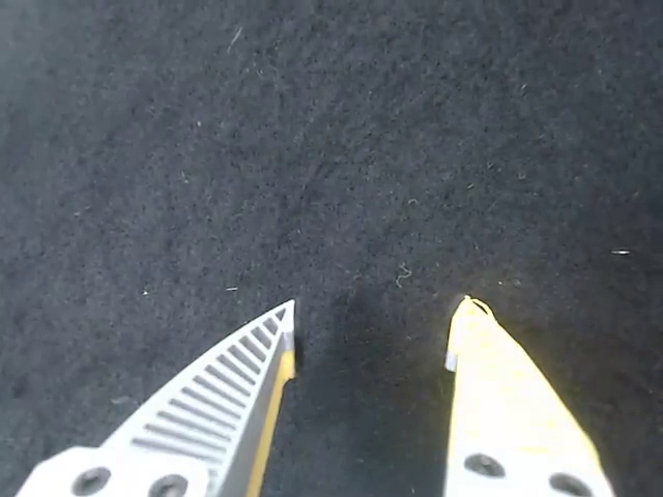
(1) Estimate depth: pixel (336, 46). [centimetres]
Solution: 15.4
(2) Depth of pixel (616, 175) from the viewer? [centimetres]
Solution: 14.6
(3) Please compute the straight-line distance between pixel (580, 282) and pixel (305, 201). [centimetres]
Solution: 8.9
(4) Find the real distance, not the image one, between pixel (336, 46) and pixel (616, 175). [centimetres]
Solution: 9.7
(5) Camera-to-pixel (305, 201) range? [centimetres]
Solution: 15.3
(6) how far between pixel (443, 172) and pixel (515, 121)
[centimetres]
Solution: 2.7
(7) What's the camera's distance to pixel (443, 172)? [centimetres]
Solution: 15.0
